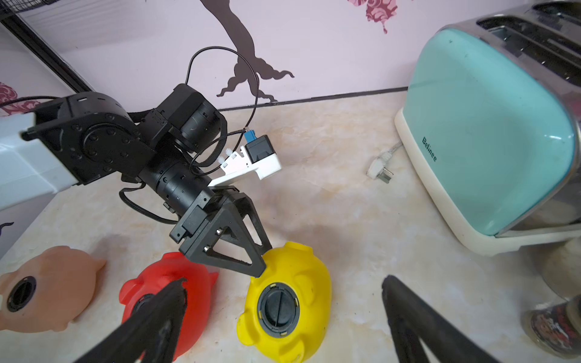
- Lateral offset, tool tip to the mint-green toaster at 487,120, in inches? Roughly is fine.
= right by 9
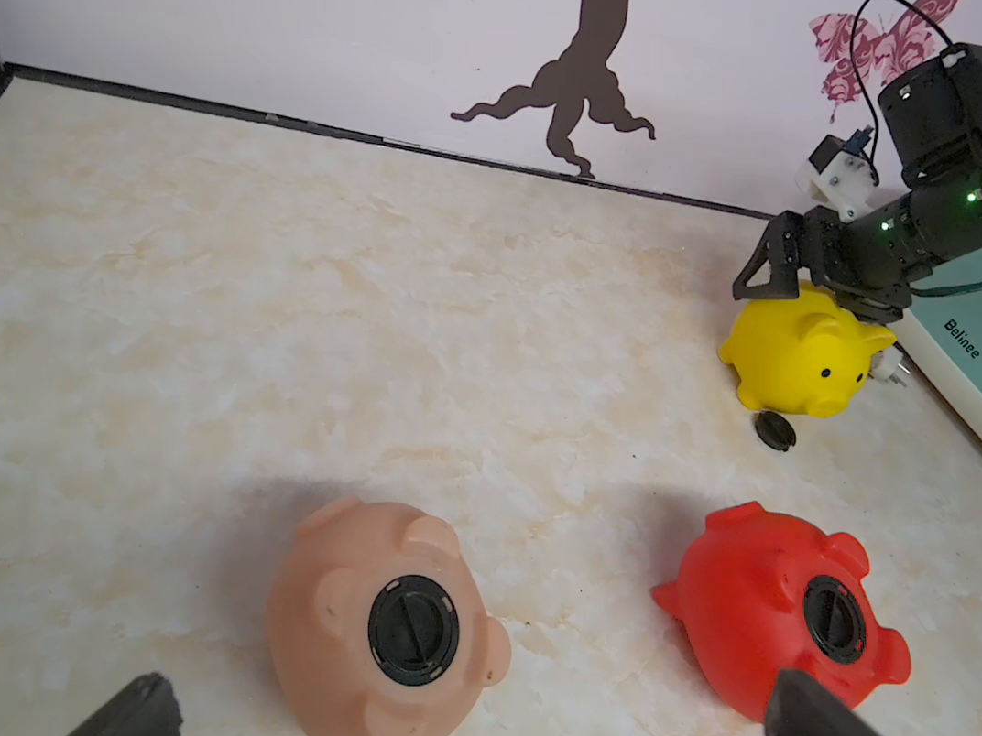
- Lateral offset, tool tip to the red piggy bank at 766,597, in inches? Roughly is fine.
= right by 7
